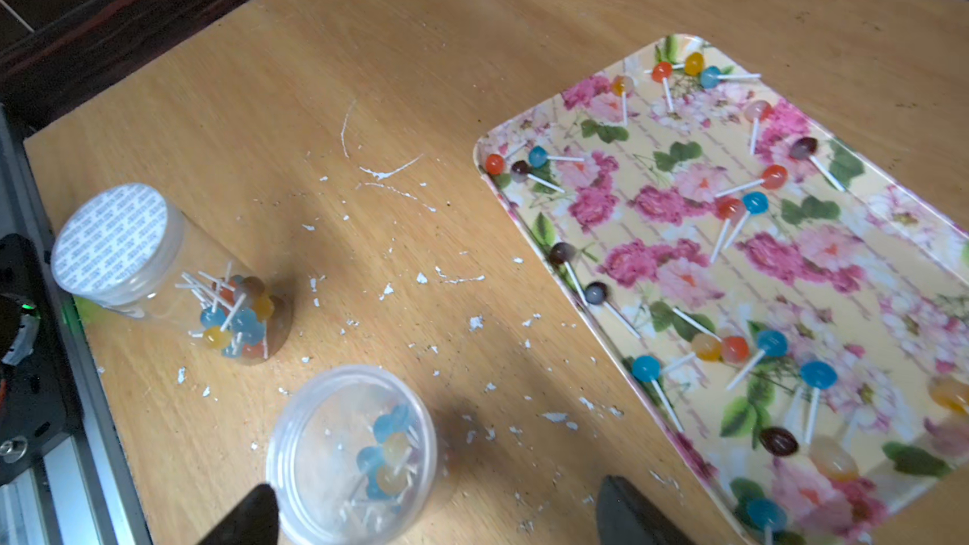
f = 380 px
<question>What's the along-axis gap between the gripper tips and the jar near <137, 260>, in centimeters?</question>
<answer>9</answer>
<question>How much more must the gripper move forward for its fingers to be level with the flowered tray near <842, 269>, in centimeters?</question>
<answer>15</answer>
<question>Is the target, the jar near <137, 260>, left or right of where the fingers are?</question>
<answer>left</answer>
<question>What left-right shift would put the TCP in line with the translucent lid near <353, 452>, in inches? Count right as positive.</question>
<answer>-1</answer>
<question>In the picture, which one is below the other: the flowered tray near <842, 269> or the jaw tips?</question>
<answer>the jaw tips</answer>
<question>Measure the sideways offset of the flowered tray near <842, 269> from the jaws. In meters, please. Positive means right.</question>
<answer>0.25</answer>
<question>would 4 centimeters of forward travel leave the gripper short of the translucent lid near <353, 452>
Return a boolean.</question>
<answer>false</answer>
